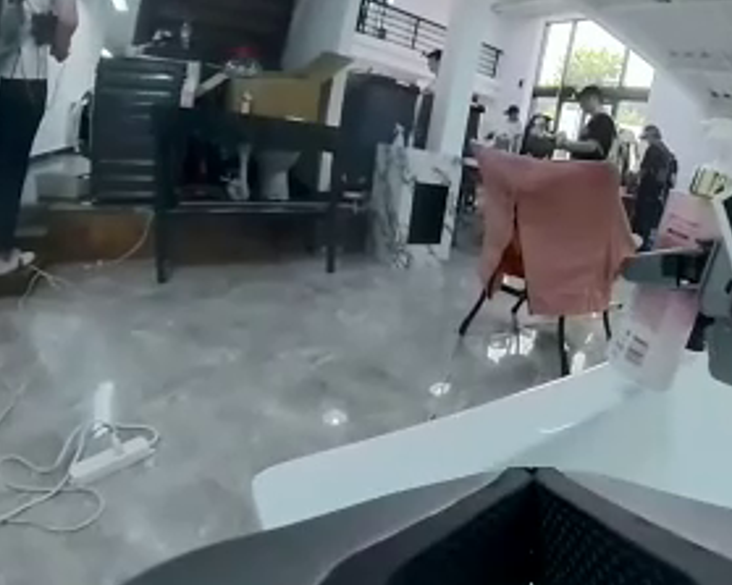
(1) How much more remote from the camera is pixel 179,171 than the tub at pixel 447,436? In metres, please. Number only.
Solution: 2.48
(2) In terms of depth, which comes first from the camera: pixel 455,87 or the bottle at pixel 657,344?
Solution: bottle at pixel 657,344
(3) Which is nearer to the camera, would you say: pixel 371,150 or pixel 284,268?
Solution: pixel 284,268
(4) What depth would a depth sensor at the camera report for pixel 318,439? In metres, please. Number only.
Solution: 1.16
